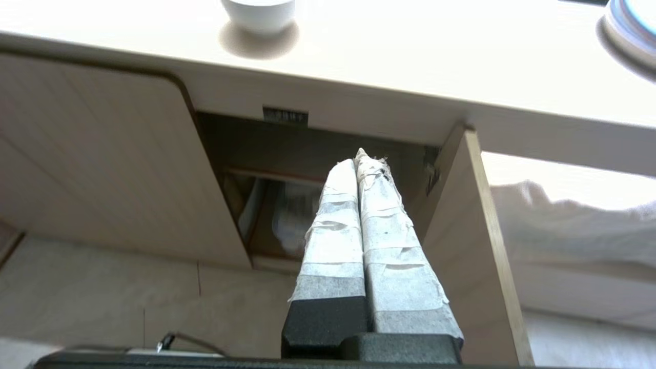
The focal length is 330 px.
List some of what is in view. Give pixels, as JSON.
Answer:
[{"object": "dish", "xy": [259, 14]}]

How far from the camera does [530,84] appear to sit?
16.72 inches

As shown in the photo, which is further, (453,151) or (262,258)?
(262,258)

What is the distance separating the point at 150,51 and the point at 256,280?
0.93 m

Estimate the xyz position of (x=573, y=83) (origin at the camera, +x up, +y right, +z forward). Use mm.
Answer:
(137, 319, 433)

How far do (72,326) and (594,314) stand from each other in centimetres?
177.0

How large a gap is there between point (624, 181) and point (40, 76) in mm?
1123

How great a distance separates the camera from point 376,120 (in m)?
0.46

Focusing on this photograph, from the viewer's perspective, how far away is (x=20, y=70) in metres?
0.46

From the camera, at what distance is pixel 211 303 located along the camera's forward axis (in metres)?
1.13

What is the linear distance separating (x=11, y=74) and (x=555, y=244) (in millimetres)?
1119

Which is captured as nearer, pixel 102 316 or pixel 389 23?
pixel 389 23

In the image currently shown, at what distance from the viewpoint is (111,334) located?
3.499ft

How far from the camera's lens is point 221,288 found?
1.16 m

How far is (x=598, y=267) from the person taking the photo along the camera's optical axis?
90.1cm

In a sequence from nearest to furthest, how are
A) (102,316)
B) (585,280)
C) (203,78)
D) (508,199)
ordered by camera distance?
(203,78) → (508,199) → (585,280) → (102,316)

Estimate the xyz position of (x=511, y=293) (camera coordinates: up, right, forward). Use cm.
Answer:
(-10.4, 17.6, 32.2)

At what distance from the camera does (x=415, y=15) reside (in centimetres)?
48.6
